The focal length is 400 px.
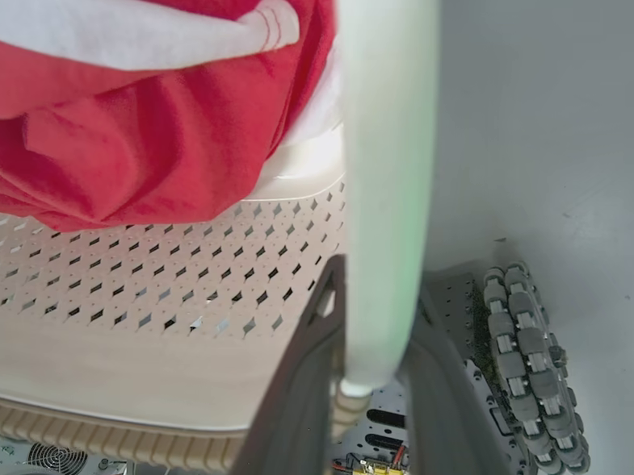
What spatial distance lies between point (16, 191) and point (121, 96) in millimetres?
88

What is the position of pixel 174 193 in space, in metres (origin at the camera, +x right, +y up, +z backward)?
(-0.077, 0.024, -0.230)

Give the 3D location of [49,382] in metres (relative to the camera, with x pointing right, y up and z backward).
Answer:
(-0.122, -0.066, -0.192)

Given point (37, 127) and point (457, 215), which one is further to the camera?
point (457, 215)

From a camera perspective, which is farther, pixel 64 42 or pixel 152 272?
pixel 152 272

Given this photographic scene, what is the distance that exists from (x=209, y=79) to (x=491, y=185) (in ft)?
1.019

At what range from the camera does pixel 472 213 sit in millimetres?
424

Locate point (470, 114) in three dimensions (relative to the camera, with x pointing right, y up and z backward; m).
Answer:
(0.152, 0.122, -0.384)

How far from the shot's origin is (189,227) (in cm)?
25.7

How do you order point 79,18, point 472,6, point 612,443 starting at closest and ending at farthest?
point 79,18
point 472,6
point 612,443

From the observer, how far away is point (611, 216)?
1.228 ft

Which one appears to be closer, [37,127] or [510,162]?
[37,127]

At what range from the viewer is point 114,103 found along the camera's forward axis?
0.629 feet

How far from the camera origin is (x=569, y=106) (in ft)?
1.151

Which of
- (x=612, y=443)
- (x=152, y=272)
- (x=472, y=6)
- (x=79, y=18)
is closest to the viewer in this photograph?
(x=79, y=18)

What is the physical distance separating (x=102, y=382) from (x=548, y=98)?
40.6 centimetres

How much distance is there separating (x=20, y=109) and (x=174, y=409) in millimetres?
147

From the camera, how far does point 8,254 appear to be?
0.250m

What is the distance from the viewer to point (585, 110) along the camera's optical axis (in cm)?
34.8

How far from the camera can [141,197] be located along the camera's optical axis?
228 mm

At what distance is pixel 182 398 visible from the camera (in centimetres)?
18.5

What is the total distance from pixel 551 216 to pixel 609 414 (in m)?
0.286

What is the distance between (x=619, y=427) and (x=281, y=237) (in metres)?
0.527
